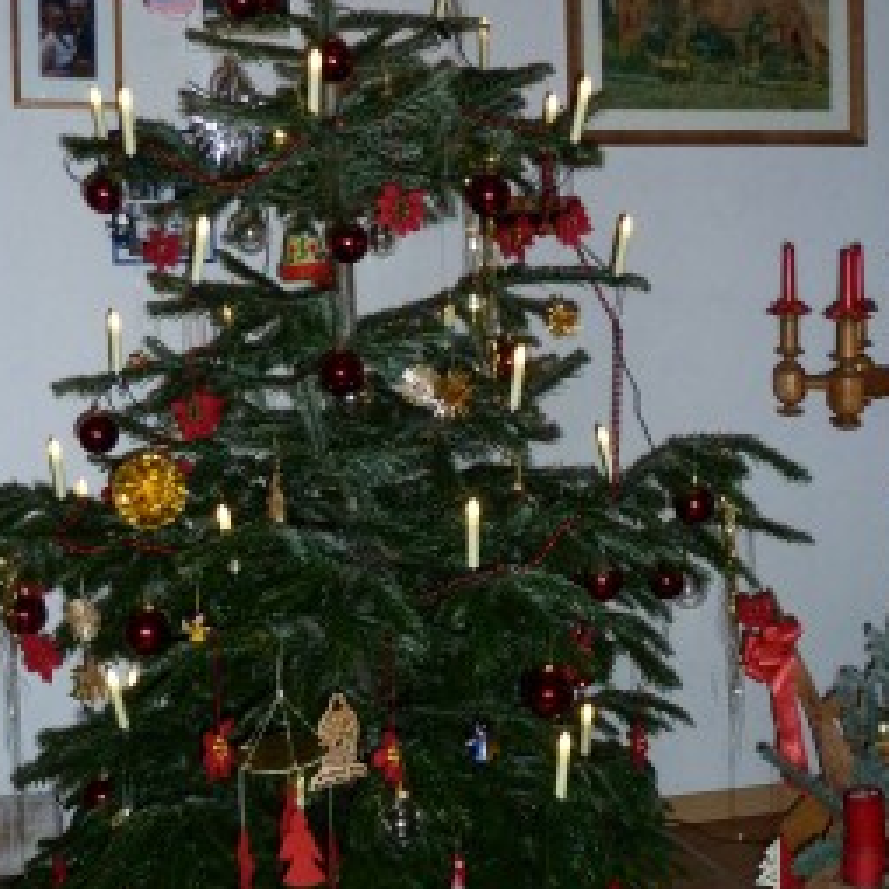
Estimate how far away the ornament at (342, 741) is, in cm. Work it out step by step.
Edge pixels: (342, 692), (331, 789)
Real size ≈ 11.7 cm
Apparent size = √((342 − 331)² + (789 − 692)²) = 98 px
Focal length ≈ 1550 px
Depth = focal length × real size / apparent size = 1550 × 11.7 / 98 = 185.1 cm
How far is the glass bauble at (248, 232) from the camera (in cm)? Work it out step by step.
Edge pixels: (246, 203), (246, 254)
Real size ≈ 7.5 cm
Apparent size = 254 − 203 = 51 px
Depth = focal length × real size / apparent size = 1550 × 7.5 / 51 = 227.9 cm
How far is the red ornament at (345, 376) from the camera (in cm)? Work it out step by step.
Edge pixels: (342, 348), (342, 399)
Real size ≈ 7.1 cm
Apparent size = 399 − 348 = 51 px
Depth = focal length × real size / apparent size = 1550 × 7.1 / 51 = 215.8 cm
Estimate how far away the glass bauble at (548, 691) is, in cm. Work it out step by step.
Edge pixels: (548, 663), (548, 719)
Real size ≈ 6.9 cm
Apparent size = 719 − 663 = 56 px
Depth = focal length × real size / apparent size = 1550 × 6.9 / 56 = 191.0 cm
